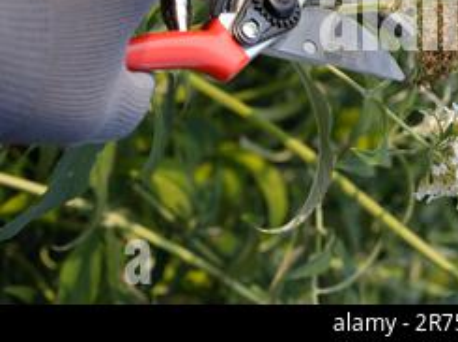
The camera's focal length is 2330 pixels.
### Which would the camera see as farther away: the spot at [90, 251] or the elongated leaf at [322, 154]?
the spot at [90, 251]

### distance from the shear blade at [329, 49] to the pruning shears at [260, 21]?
about 4.5 centimeters

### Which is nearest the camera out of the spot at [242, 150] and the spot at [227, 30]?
the spot at [227, 30]

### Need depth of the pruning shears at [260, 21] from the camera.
about 93.5 centimeters

